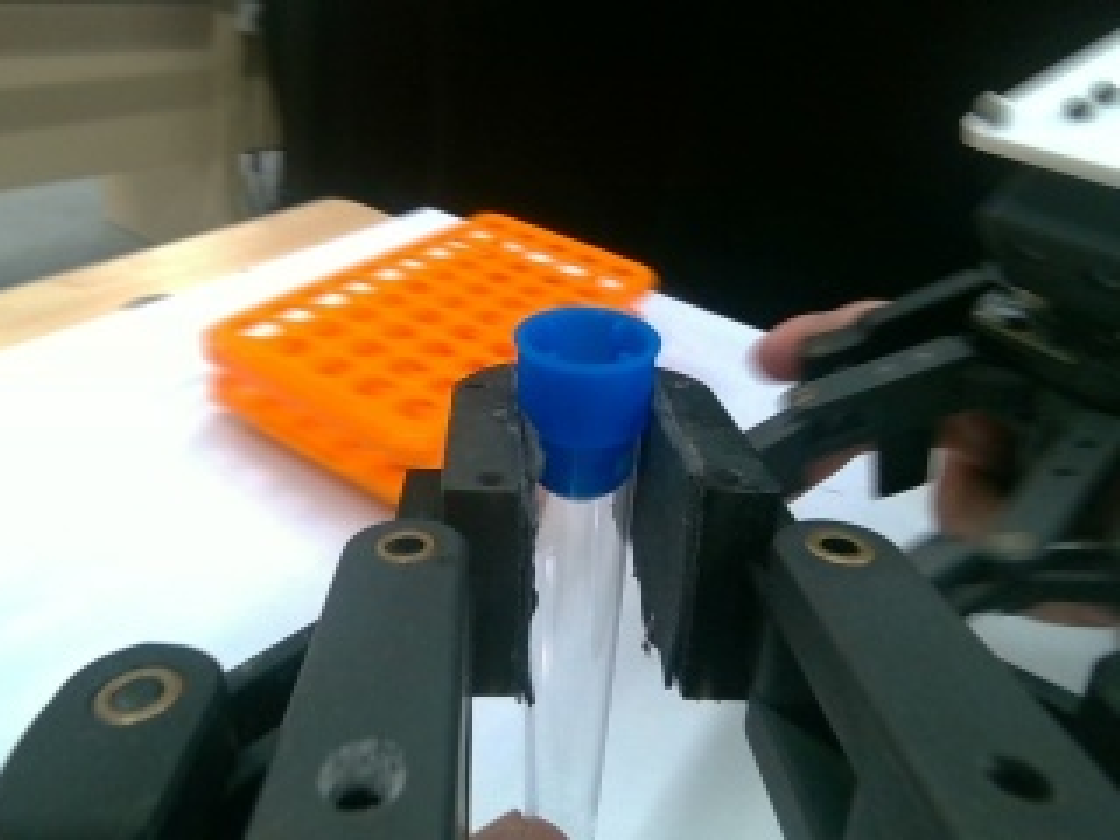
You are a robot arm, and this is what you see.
Camera-to-test tube range?
Answer:
Close to 10.8 centimeters.
Quick one: depth of the blue cap?
Answer:
The camera is 9.3 centimeters from the blue cap.
how wide the blue cap is?
Answer:
It's about 1.7 centimeters across.
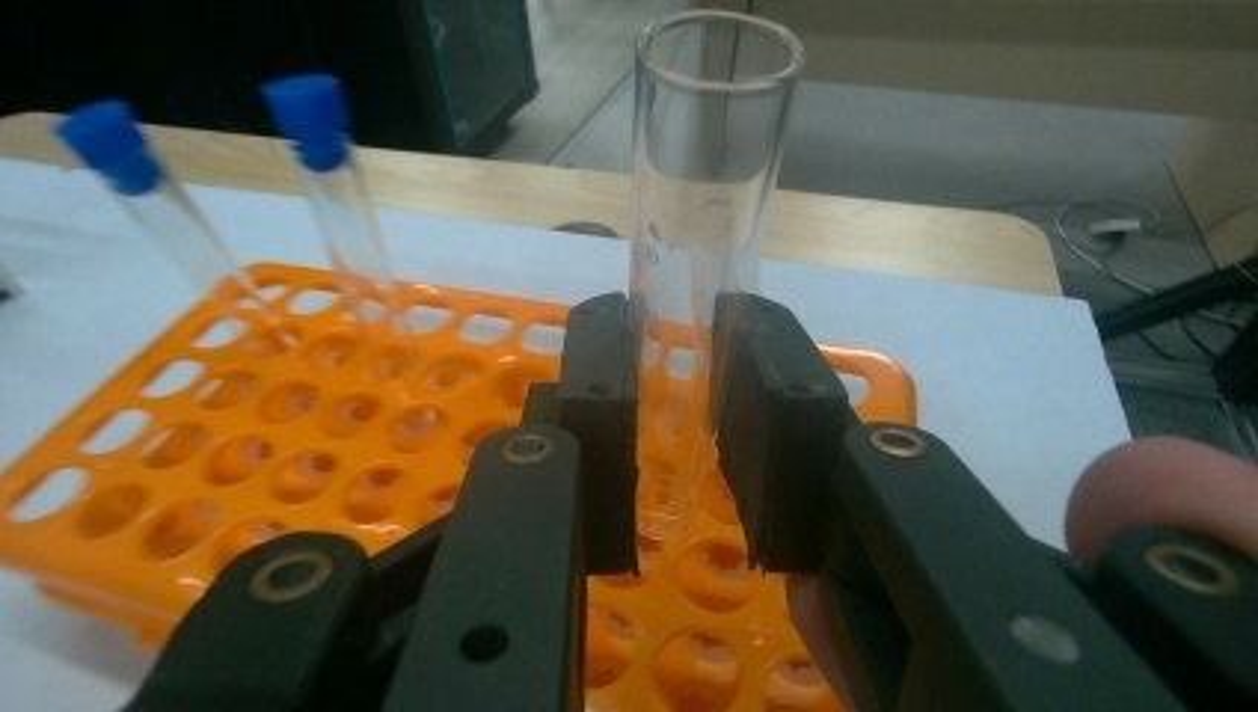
Camera-to-orange rack range?
Answer:
Close to 18.3 centimeters.
Quick one: depth of the blue-cap tube at pixel x=99, y=129?
Answer:
The camera is 15.6 centimeters from the blue-cap tube at pixel x=99, y=129.
how wide the blue-cap tube at pixel x=99, y=129 is?
Answer:
It's about 1.4 centimeters across.
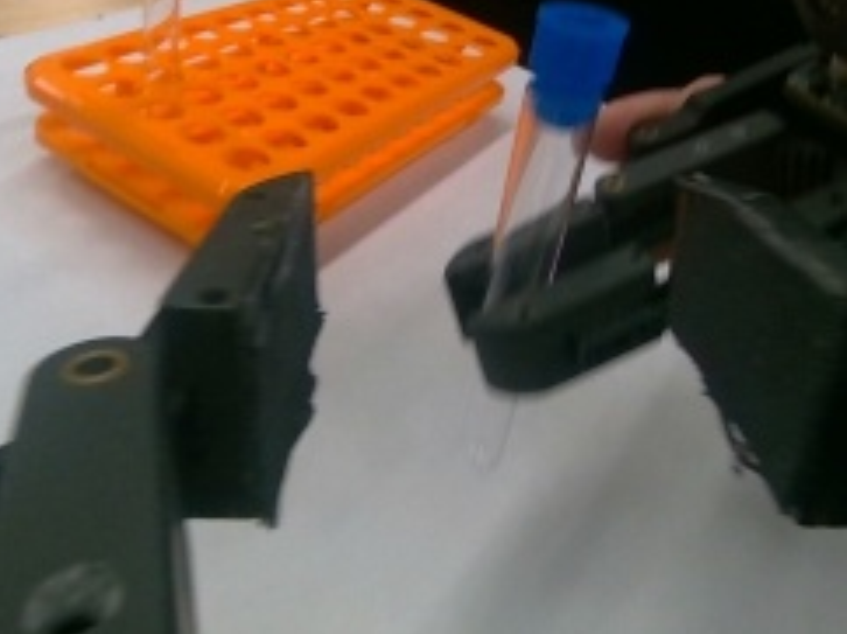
Camera-to-orange rack range?
Answer:
Close to 36.3 centimeters.
Quick one: depth of the blue cap at pixel x=575, y=29?
Answer:
The camera is 13.0 centimeters from the blue cap at pixel x=575, y=29.
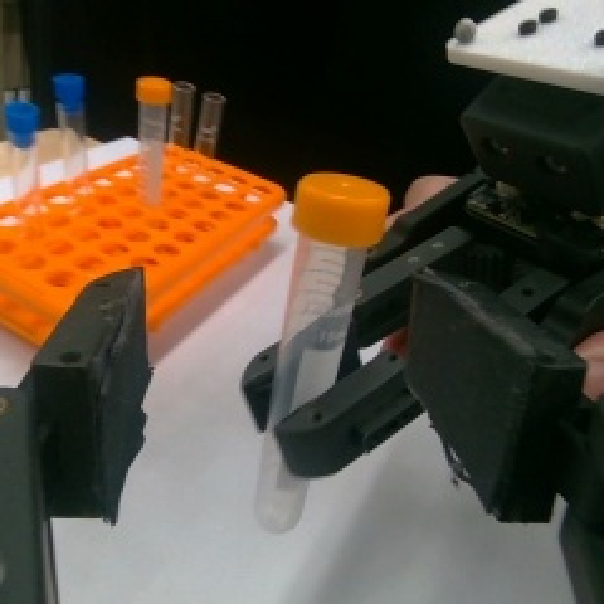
Camera-to-orange rack range?
Answer:
Close to 30.6 centimeters.
Quick one: depth of the orange cap at pixel x=341, y=202?
Answer:
The camera is 11.9 centimeters from the orange cap at pixel x=341, y=202.
